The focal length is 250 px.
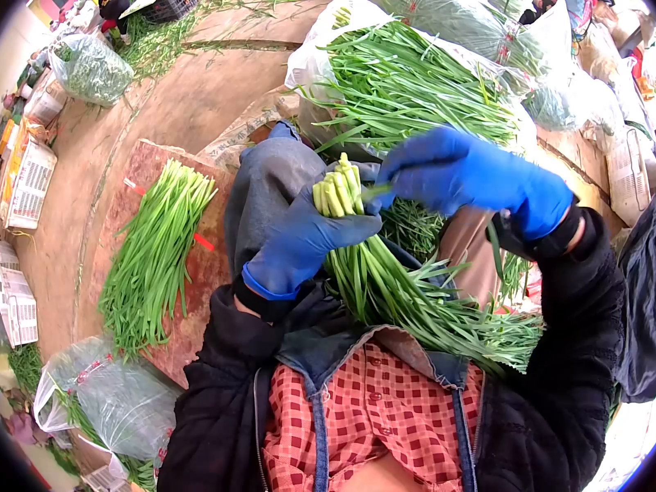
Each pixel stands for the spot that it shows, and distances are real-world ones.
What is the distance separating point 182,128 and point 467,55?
1.042 meters

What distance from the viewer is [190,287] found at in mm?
444

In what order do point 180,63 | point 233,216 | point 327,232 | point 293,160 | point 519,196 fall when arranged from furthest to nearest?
point 180,63 > point 233,216 > point 293,160 > point 327,232 > point 519,196

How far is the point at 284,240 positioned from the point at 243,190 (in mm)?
169

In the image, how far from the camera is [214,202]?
45.1 centimetres

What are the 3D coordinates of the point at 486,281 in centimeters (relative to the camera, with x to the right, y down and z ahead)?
(26.7, 6.4, 36.2)

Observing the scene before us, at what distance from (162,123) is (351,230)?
43.71 inches

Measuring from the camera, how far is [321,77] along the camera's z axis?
399 mm

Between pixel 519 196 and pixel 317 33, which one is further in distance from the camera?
pixel 317 33

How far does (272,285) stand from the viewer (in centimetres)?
23.9

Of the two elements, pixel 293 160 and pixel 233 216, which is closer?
pixel 293 160

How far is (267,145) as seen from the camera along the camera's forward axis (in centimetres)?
34.0

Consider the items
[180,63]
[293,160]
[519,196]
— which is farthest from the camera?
[180,63]

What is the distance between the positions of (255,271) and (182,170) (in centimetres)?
31.1

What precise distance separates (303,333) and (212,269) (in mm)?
229

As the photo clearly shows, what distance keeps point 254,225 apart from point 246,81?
34.23 inches

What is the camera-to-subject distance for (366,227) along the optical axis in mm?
222

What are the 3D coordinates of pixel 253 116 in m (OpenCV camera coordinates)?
(-0.278, -0.471, 0.809)

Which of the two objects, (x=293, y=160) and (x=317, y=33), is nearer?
(x=293, y=160)

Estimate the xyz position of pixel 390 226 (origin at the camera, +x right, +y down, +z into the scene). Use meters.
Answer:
(0.165, -0.050, 0.650)

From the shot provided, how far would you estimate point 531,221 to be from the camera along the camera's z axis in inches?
5.73

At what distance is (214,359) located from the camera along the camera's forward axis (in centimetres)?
24.7

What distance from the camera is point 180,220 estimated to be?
15.90 inches
